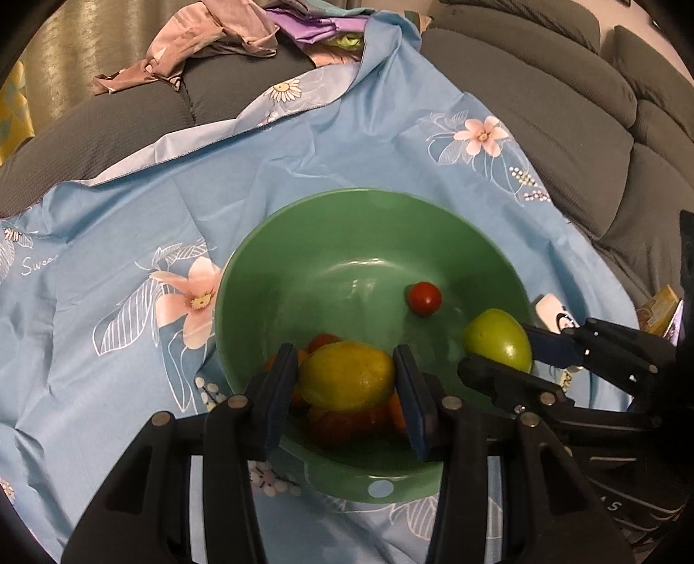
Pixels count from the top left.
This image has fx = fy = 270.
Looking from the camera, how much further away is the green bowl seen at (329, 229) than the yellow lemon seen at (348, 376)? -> around 4.3 inches
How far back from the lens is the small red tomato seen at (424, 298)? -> around 8.6 inches
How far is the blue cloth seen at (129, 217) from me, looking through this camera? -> around 11.3 inches
